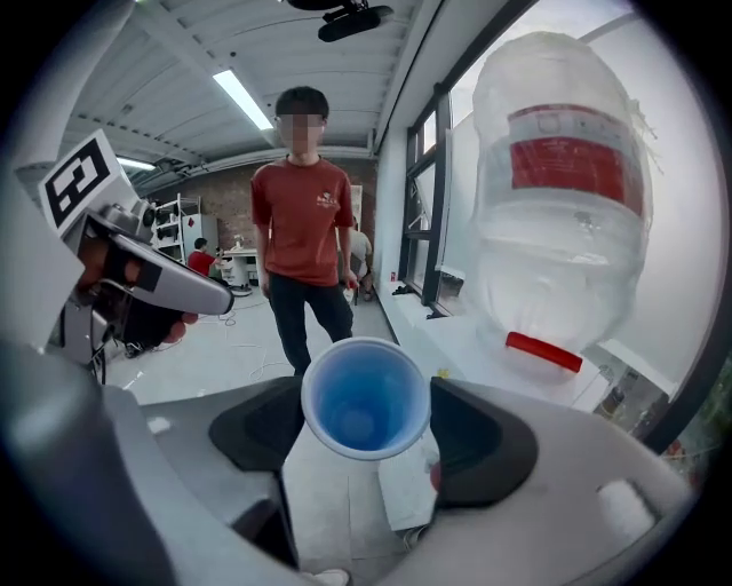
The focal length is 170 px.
camera range to the surface at (359, 163):
289.2 centimetres
the red shirt at (304, 218)-the surface at (437, 405) closer to camera:
The surface at (437, 405)
the surface at (252, 381) depth (from camera):
106.3 centimetres
